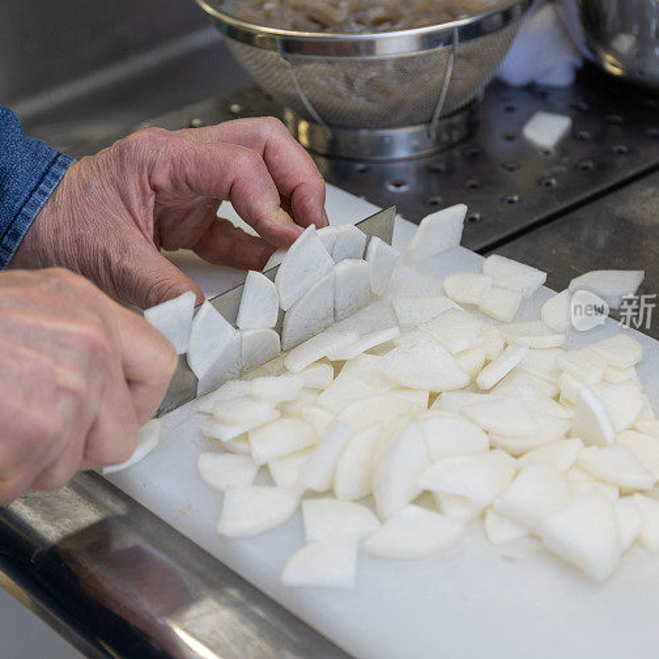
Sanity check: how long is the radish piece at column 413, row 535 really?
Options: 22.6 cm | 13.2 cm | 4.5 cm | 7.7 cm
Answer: 4.5 cm
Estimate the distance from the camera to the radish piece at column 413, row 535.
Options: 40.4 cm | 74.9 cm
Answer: 74.9 cm
